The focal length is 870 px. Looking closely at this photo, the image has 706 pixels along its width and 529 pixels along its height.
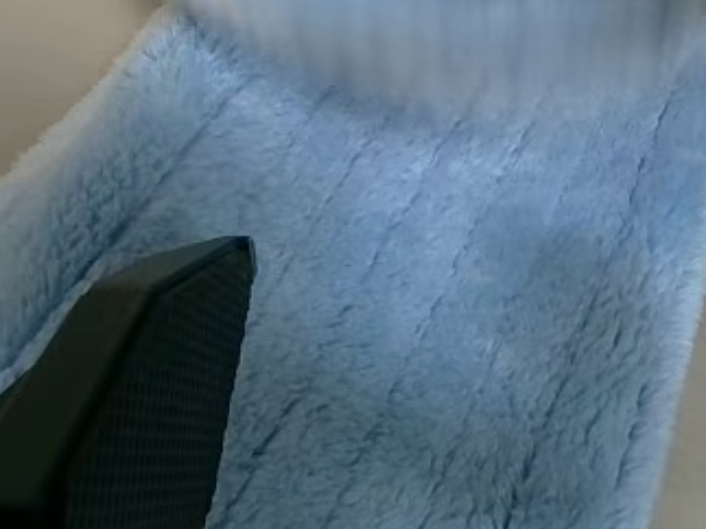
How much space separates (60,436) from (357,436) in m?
0.068

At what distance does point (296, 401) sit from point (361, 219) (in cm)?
3.4

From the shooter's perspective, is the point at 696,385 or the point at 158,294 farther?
the point at 696,385

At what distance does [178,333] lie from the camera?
3.23 inches

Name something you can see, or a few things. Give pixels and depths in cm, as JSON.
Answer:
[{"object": "cloth", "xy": [471, 390], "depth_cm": 13.5}]

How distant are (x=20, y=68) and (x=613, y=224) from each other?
0.360 feet

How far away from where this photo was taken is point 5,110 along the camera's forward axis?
152 millimetres

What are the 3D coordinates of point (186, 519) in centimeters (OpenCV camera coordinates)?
(-1.5, 2.4, 8.5)

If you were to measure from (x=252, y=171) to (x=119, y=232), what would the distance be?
24 millimetres

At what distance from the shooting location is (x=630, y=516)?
129mm

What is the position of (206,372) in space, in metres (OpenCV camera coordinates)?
(-0.015, 0.011, 0.091)

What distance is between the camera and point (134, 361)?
0.072m

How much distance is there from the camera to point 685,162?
0.166m

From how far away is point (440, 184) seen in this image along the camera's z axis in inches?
6.05

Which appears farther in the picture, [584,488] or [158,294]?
[584,488]

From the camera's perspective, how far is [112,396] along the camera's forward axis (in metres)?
0.068

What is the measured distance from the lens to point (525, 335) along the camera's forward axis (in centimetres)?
14.1
